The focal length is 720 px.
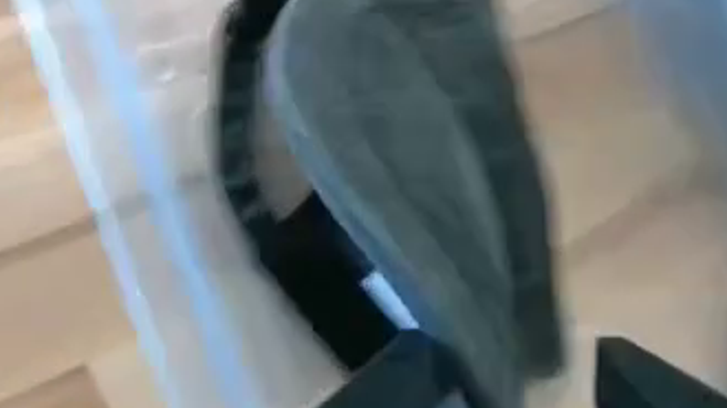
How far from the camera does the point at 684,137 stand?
14.80 inches

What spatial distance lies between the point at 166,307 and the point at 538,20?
0.23 m

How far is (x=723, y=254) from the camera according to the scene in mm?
371

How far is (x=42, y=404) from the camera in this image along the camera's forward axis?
28.1 centimetres

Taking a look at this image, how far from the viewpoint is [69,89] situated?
0.30m

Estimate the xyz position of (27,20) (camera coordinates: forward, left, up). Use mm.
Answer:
(302, 130, 71)

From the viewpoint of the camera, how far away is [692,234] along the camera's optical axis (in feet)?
1.21

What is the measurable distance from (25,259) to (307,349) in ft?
0.37

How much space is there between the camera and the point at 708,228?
0.37 metres

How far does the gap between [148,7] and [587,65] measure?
21.2cm

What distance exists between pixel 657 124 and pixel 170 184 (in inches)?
9.82

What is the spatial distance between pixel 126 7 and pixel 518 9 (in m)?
0.18

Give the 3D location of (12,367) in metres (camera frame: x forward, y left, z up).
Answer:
(0.281, 0.129, -0.061)

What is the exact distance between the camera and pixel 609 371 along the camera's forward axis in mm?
93

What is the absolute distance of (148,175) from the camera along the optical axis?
30.3cm

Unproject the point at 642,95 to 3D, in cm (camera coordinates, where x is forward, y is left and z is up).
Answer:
(37.3, -15.1, 5.9)

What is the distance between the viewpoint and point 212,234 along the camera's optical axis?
1.003ft

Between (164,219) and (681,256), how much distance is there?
0.26m
